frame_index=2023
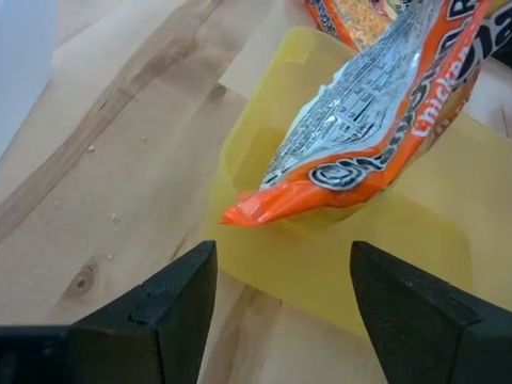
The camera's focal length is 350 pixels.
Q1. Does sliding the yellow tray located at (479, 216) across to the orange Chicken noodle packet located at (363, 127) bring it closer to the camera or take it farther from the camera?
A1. closer

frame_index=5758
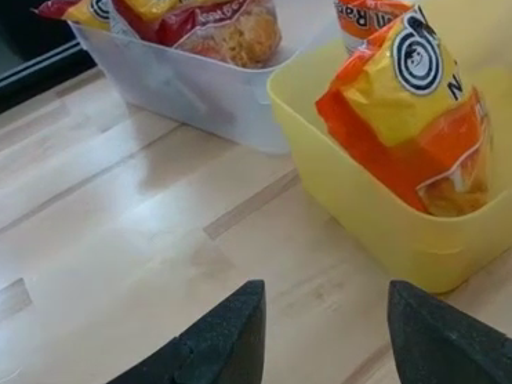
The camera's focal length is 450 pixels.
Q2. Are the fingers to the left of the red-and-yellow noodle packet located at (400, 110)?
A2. yes

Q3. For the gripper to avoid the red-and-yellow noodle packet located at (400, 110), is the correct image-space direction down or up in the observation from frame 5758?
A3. down

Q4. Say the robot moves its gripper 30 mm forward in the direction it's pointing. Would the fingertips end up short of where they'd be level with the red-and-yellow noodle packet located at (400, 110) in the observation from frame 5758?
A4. yes

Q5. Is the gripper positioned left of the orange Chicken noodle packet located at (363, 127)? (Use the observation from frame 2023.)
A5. yes

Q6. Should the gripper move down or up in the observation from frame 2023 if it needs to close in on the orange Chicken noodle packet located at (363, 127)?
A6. up

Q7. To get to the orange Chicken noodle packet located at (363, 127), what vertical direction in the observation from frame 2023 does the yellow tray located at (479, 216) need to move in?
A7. up

